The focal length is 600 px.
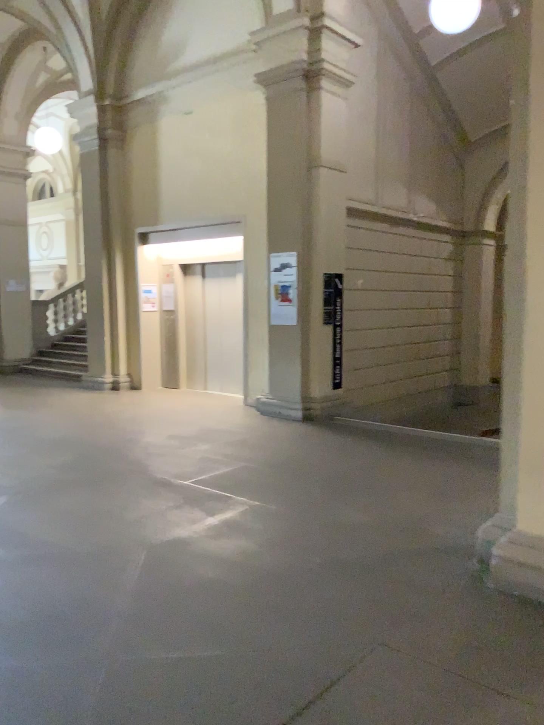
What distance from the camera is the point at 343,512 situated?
4.14 metres

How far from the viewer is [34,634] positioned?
8.67 ft

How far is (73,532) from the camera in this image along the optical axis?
150 inches

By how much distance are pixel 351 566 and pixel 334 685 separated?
1027 mm

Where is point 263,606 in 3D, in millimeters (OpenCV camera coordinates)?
(-46, 1173, 2879)

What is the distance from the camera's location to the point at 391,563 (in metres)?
3.33

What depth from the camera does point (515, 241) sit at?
3107 mm

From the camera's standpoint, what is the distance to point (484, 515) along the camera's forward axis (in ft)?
13.4

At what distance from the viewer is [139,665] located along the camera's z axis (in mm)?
2420

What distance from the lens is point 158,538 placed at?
371 centimetres

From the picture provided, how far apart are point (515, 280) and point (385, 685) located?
200cm

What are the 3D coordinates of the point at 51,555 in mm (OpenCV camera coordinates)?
(-1280, 1122, 3477)

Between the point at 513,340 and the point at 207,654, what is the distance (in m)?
2.10

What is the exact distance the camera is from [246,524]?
394cm

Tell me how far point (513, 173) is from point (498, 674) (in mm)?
2387

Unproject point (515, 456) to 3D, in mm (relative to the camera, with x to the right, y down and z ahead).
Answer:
(1276, 503, 3174)

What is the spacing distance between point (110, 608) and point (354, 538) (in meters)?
1.52
